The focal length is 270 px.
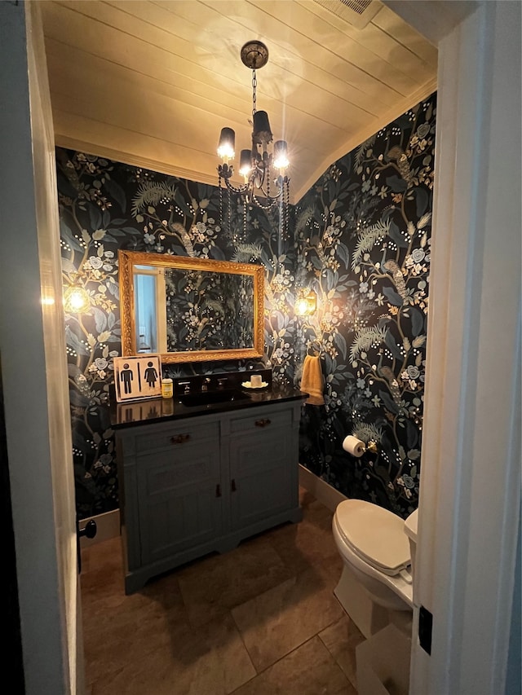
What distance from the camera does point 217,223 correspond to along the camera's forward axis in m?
2.07

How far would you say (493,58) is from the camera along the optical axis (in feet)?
1.31

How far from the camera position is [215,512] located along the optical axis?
167cm

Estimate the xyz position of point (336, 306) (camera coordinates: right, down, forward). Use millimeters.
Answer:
(561, -303, 2043)

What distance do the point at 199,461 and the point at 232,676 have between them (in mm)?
873

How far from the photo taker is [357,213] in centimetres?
183

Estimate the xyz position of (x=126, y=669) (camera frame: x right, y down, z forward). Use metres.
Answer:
(-0.57, 1.36, 1.16)

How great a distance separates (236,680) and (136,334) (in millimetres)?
1800

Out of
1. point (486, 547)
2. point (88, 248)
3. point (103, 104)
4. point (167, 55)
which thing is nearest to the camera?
point (486, 547)

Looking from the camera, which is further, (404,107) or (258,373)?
(258,373)

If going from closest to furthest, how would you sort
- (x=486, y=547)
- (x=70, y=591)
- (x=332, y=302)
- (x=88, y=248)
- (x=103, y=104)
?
1. (x=486, y=547)
2. (x=70, y=591)
3. (x=103, y=104)
4. (x=88, y=248)
5. (x=332, y=302)

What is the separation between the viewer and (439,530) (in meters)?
0.48

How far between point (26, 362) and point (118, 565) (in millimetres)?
1942

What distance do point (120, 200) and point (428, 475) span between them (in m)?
2.11

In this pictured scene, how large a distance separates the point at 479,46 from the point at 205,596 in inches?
84.7

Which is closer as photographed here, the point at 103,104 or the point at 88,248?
the point at 103,104

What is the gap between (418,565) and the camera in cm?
52

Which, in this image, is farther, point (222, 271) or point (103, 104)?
point (222, 271)

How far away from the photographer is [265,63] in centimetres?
122

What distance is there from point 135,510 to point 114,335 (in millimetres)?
1059

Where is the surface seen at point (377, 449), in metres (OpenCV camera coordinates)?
(0.76, 0.66, 1.79)

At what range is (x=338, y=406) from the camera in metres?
2.07

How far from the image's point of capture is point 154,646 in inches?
48.9
